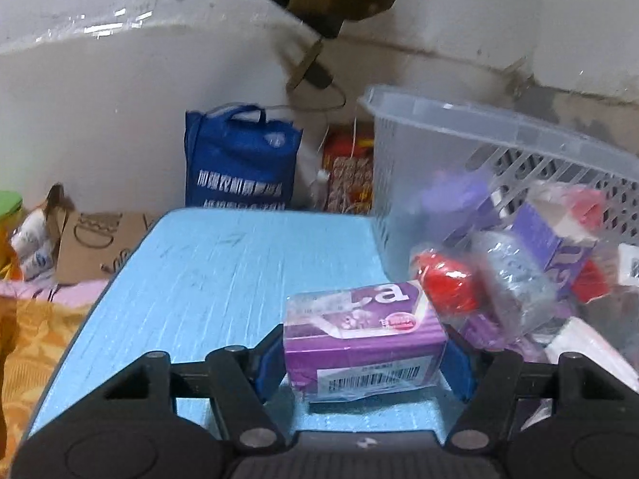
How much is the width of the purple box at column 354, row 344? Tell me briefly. Maybe 59 mm.
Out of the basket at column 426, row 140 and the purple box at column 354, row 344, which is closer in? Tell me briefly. The purple box.
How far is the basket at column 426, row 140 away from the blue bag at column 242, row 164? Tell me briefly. Looks like 604 mm.
